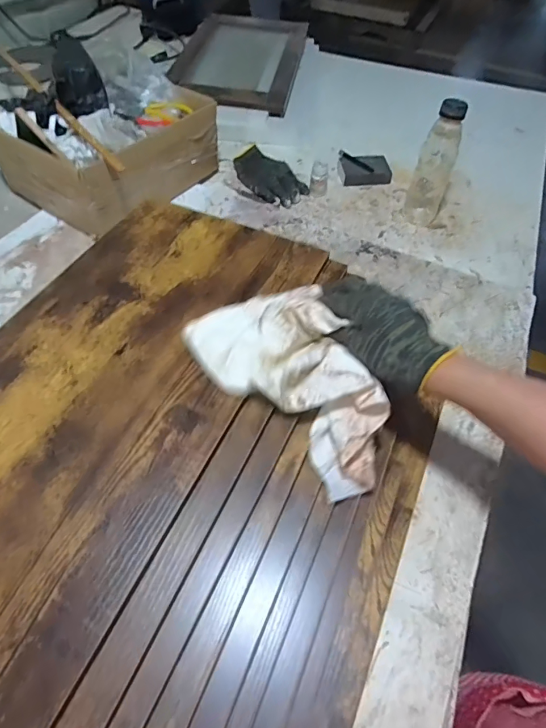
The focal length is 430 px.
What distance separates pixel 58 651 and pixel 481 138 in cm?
131.8

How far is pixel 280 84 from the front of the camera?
1038mm

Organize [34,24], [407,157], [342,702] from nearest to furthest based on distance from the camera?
[342,702] → [407,157] → [34,24]

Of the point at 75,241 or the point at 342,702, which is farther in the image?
the point at 75,241

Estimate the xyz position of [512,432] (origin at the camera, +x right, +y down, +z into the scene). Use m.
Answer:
(0.204, 0.058, 0.370)

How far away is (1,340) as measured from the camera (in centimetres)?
45.6

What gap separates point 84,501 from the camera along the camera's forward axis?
0.36 m

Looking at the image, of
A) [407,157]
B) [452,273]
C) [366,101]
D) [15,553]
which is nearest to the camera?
[15,553]

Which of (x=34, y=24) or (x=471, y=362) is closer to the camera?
(x=471, y=362)

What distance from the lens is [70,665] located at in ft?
0.95

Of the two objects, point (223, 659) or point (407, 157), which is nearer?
point (223, 659)

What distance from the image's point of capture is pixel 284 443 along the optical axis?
1.403 ft

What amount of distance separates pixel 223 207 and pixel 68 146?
0.886 feet

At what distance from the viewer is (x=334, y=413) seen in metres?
0.44

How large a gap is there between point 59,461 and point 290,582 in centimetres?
22.9

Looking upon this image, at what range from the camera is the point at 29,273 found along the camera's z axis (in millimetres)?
688

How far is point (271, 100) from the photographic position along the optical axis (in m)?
1.01

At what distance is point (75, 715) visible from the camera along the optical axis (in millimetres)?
286

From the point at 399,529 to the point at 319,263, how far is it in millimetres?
323

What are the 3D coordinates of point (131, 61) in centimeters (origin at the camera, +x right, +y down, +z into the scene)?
(-26.3, -56.3, 80.6)

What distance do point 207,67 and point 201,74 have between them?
31 millimetres

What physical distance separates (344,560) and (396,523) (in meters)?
0.08

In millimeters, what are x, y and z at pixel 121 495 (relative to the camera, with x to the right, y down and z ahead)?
(-126, 109, 360)
